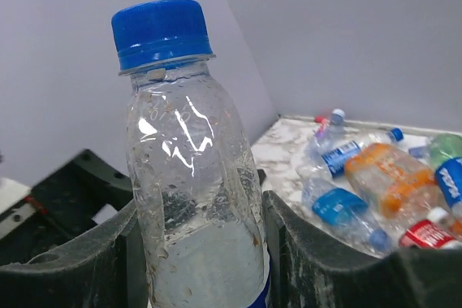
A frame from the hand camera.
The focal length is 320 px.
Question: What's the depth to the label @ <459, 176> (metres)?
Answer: 0.472

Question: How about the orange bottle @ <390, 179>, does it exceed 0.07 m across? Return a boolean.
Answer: True

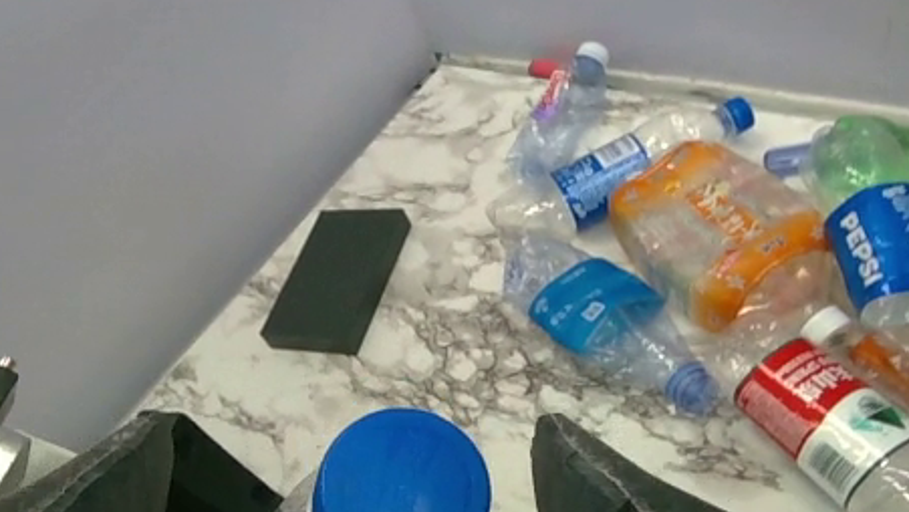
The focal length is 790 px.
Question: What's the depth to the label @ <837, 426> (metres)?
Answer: 0.452

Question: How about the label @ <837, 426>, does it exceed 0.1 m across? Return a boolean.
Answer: False

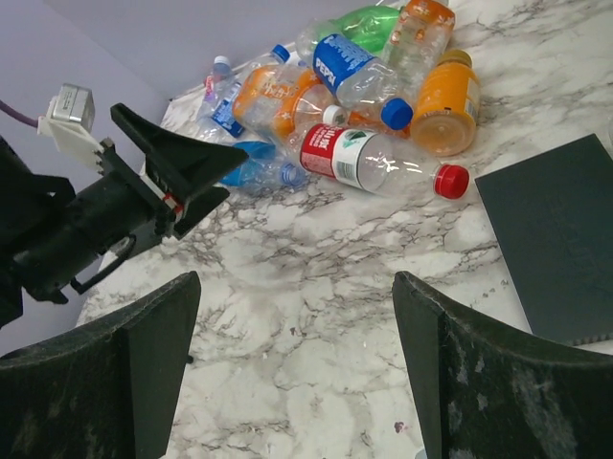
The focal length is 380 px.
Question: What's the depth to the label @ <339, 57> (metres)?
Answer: 0.452

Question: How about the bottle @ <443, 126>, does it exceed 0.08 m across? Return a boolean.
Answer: False

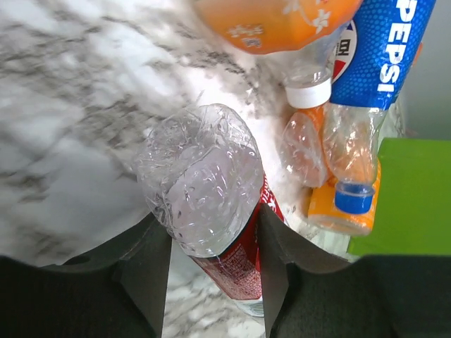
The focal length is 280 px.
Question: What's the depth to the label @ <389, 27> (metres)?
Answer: 0.168

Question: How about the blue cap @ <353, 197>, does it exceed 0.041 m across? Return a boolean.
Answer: False

